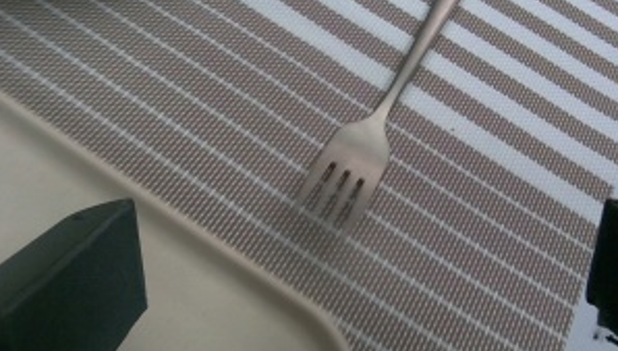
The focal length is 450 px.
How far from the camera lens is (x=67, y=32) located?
171 mm

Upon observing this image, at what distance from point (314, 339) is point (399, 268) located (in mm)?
40

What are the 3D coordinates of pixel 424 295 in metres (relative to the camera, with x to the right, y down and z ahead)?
(0.040, 0.041, 0.153)

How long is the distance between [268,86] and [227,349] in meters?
0.097

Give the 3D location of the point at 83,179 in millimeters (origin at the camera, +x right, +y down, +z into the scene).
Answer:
(-71, 1, 145)

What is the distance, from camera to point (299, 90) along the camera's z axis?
178mm

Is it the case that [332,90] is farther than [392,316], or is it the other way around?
[332,90]

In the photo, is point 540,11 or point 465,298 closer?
point 465,298

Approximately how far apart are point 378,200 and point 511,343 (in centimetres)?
6.7

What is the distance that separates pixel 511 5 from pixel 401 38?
0.221 feet

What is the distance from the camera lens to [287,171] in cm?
16.3

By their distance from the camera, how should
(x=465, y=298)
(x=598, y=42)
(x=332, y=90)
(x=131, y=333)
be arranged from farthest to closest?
(x=598, y=42)
(x=332, y=90)
(x=465, y=298)
(x=131, y=333)

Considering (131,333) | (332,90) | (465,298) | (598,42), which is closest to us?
(131,333)

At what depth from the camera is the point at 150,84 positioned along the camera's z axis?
6.59 inches

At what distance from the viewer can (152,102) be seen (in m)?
0.164

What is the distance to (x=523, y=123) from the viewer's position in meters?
0.191

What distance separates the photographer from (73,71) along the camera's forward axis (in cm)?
16.4

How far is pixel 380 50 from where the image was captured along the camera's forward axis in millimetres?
193

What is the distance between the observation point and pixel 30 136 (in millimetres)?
147

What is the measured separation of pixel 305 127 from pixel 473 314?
9.0 centimetres

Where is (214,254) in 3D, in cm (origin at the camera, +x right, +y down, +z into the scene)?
(-2.9, 2.4, 14.0)

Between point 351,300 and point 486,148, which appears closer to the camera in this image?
point 351,300

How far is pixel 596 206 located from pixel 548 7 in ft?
0.351
